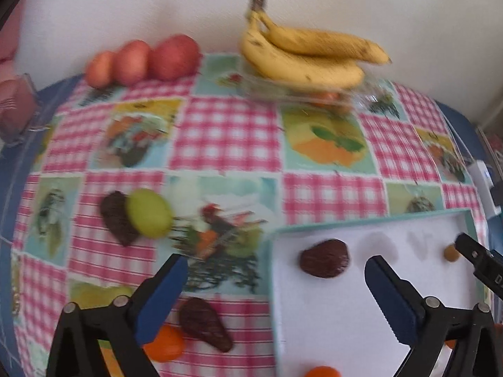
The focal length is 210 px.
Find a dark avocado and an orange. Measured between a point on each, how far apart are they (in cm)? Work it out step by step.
Dark avocado: at (324, 258), depth ≈ 16.4 cm
Orange: at (164, 343), depth ≈ 11.4 cm
Offset across the image ≈ 13.6 cm
Depth offset = 16.4 - 11.4 = 5.0 cm
Distance = √(offset across the image² + depth offset²) = √(13.6² + 5.0²) = 14.5 cm
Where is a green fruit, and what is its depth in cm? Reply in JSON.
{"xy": [149, 213], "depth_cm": 15.4}
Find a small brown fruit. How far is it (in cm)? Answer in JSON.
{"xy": [452, 253], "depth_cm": 19.0}
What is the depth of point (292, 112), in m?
0.26
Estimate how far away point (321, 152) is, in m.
0.23
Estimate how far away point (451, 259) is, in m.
0.19
